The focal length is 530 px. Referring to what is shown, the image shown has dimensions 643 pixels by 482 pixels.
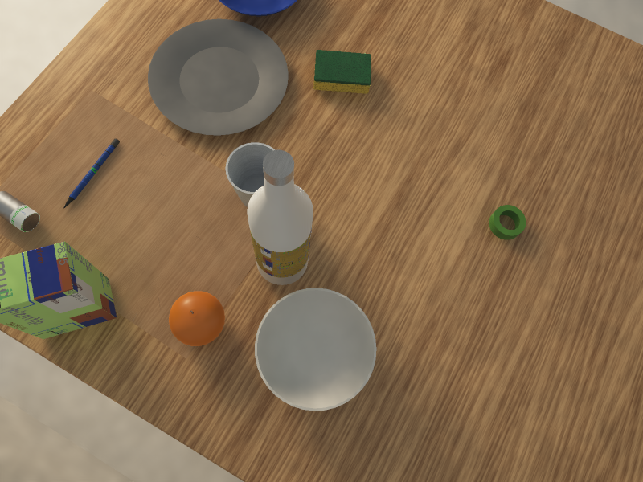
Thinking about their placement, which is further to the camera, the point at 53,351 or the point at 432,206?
the point at 432,206

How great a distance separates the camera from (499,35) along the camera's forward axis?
95.2 cm

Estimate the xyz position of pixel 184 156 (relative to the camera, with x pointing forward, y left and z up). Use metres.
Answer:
(0.836, 0.215, 0.133)

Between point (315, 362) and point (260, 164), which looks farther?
point (260, 164)

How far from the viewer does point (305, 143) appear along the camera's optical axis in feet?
2.808

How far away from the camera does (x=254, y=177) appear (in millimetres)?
824

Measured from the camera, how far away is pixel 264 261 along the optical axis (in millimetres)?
690

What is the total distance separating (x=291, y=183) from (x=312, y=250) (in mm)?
278

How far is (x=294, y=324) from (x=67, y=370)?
12.23 inches

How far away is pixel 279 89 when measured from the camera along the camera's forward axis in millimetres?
871

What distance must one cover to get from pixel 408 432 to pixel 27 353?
1.017 meters

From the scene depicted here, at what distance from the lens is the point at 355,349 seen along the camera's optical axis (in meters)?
0.731

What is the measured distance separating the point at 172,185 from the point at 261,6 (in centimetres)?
37.1

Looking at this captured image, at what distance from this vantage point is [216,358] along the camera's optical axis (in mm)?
734

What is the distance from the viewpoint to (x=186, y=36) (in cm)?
89.7

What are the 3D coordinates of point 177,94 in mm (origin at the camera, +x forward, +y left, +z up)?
(865, 234, 238)

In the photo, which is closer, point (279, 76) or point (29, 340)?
point (29, 340)
